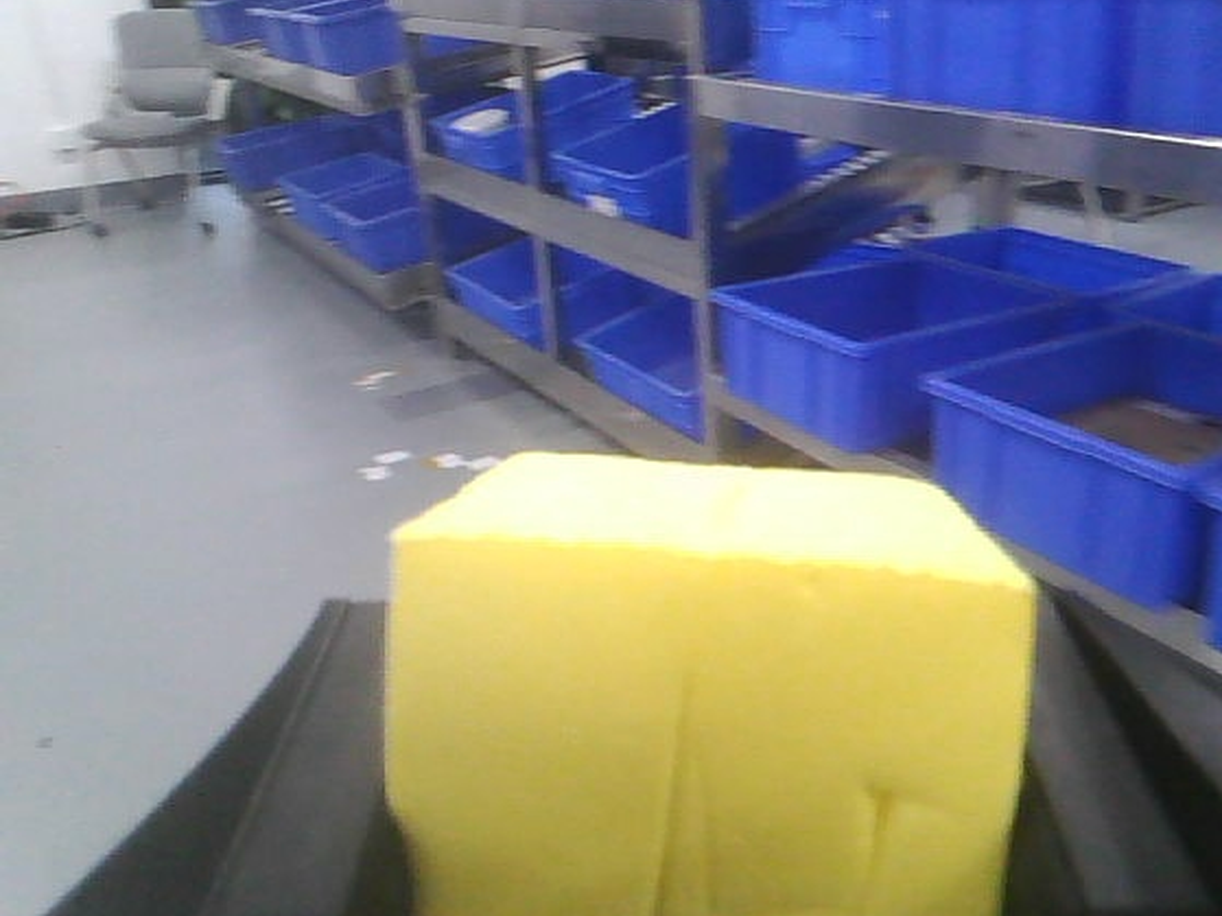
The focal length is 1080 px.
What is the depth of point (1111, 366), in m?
1.46
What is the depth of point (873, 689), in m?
0.09
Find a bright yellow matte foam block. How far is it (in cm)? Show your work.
Location: (713, 694)
Edge pixels: (385, 694), (1028, 694)
Size in pixels = 1028 - 385 = 643 px
Physical size: about 5.0 cm
Depth = focal length * physical size / size in pixels = 1080 * 5.0 / 643 = 8.4 cm
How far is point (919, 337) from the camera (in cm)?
155.1
